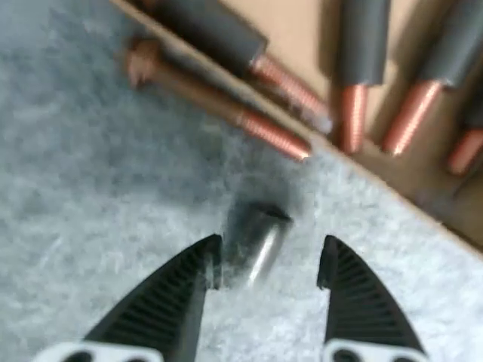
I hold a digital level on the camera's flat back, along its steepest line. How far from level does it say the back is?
11°.

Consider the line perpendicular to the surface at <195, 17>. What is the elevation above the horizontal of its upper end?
86°.

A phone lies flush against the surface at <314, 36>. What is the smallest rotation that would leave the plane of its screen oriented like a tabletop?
1°.

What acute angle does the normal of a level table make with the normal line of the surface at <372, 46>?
8°.

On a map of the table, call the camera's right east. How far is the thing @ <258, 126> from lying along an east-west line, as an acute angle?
29°.

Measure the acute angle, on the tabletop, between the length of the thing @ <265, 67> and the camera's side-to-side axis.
37°.

